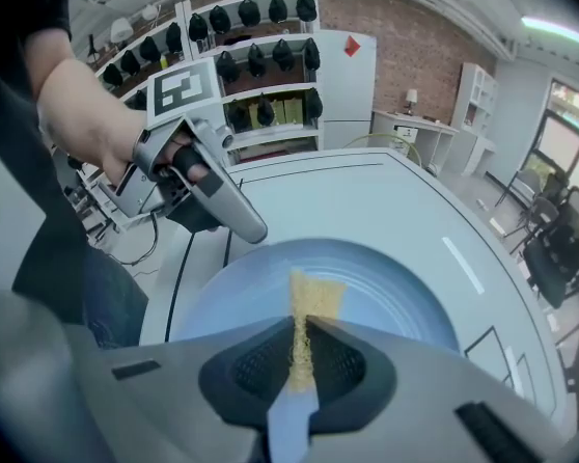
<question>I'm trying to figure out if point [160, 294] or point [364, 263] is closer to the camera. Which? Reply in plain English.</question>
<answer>Of point [160, 294] and point [364, 263], the shallower in depth is point [364, 263].</answer>
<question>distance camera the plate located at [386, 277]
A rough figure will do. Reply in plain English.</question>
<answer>From the look of it, the plate located at [386, 277] is 143 mm from the camera.</answer>
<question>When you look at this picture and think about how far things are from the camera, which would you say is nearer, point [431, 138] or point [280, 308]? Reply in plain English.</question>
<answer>Looking at point [431, 138] and point [280, 308], what sits nearer the lens is point [280, 308].</answer>
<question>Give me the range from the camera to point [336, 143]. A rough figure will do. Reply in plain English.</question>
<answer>The estimated depth of point [336, 143] from the camera is 1504 mm.</answer>
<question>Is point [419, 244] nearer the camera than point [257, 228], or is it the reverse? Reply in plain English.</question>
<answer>Of point [419, 244] and point [257, 228], the shallower in depth is point [257, 228].</answer>
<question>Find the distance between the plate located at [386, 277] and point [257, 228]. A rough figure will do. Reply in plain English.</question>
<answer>The Euclidean distance from the plate located at [386, 277] to point [257, 228] measures 143 mm.</answer>
